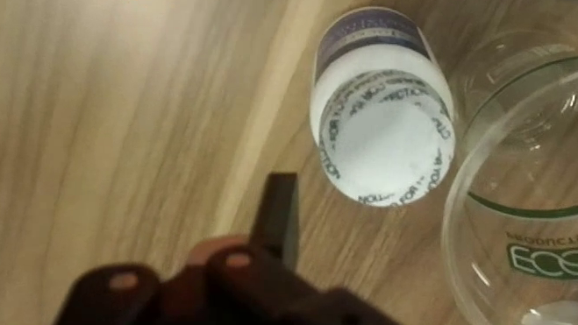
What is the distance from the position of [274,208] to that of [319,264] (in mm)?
172

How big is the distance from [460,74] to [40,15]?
169 millimetres

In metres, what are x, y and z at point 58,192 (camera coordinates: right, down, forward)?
(-0.101, 0.012, 0.297)

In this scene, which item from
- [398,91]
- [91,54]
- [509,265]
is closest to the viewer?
[398,91]

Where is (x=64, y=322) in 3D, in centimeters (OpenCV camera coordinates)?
(-3.3, 2.4, 10.3)

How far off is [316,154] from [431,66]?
0.303ft

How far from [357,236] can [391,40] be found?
0.119m

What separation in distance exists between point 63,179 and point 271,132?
0.094 metres

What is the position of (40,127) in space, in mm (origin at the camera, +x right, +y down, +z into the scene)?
(-104, -15, 283)

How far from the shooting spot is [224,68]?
265 mm

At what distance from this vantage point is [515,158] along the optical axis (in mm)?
274

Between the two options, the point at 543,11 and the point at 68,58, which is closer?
the point at 543,11

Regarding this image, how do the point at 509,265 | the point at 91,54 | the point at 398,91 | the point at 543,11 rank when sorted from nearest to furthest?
1. the point at 398,91
2. the point at 509,265
3. the point at 543,11
4. the point at 91,54

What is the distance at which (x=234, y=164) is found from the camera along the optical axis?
0.934 ft

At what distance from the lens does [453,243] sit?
17.1cm

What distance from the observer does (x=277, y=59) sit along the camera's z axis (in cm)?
26.1

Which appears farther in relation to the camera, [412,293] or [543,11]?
[412,293]

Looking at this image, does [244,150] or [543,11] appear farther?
[244,150]

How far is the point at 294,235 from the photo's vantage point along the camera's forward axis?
0.142 m

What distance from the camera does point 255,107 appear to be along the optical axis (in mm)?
271

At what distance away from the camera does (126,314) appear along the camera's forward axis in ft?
0.340

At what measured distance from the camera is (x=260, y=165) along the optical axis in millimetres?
284

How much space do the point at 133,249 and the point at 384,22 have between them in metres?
0.162
